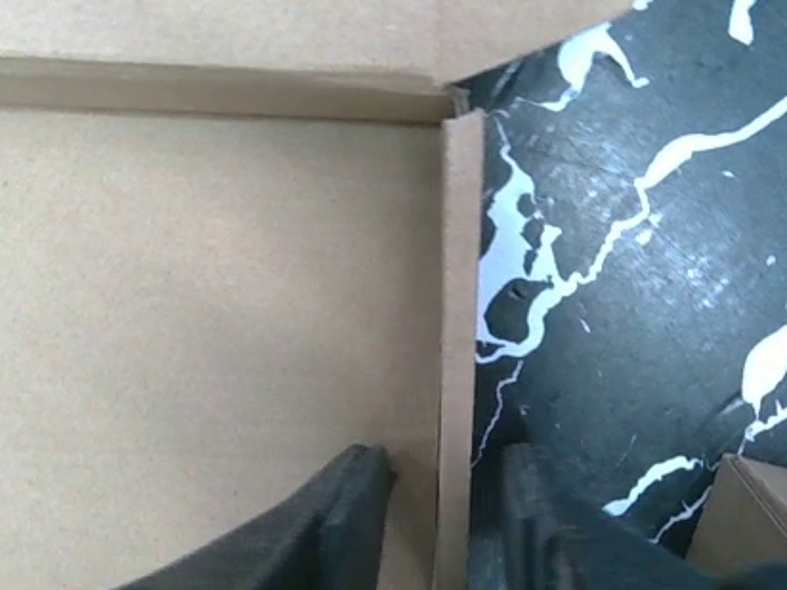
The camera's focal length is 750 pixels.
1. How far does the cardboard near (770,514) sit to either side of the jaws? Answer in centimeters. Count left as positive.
-5.8
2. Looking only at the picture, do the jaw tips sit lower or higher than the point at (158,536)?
higher
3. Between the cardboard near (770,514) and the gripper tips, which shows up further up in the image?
the gripper tips
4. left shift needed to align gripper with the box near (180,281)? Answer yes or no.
yes
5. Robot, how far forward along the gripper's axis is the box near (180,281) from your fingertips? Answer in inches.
0.9
